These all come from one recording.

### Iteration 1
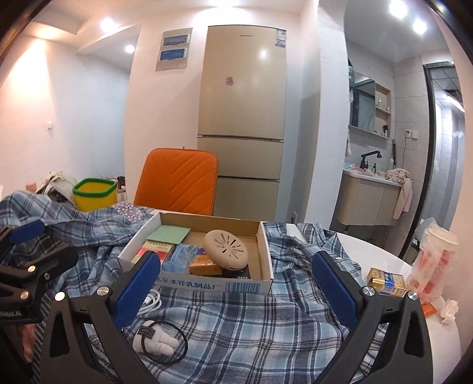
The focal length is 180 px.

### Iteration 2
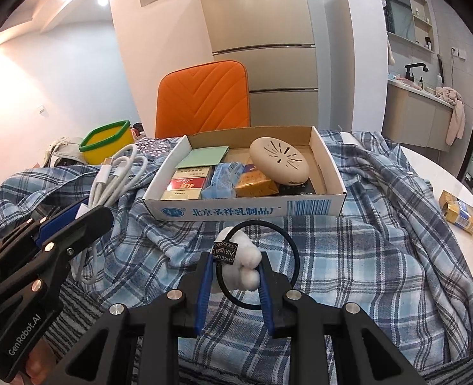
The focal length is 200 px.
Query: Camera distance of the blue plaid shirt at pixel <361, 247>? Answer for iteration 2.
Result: ~166 mm
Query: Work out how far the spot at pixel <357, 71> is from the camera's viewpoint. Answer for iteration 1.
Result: ~1202 mm
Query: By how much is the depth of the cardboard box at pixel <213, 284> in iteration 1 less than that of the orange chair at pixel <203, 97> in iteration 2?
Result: 265 mm
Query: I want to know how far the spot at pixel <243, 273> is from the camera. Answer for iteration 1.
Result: ~263 mm
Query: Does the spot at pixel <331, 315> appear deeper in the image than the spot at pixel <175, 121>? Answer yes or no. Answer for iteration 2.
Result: No
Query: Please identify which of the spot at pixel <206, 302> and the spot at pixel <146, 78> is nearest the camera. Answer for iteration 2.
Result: The spot at pixel <206, 302>
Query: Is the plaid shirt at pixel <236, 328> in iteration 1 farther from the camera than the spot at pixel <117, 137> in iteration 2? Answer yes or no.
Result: No
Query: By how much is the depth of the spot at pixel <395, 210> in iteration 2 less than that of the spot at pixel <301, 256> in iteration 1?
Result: 123 mm
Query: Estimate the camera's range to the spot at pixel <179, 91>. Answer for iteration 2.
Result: ~528 mm
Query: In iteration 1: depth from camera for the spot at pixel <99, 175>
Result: ~2482 mm
